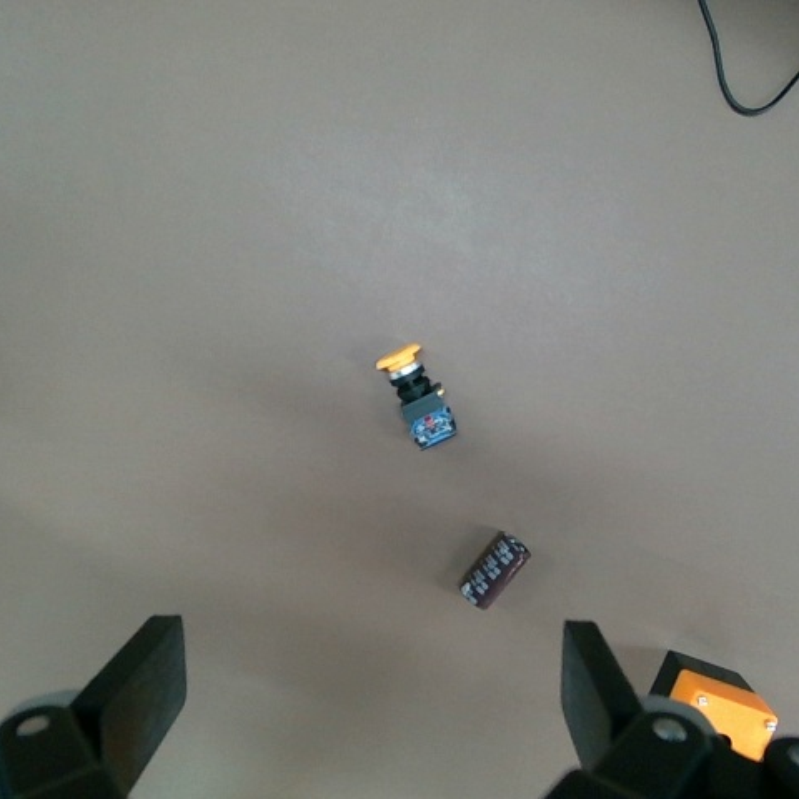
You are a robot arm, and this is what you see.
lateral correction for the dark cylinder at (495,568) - 75 millimeters to the right
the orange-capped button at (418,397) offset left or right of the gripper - 11 millimeters to the right
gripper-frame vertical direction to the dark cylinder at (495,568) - down
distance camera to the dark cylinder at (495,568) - 532 millimeters
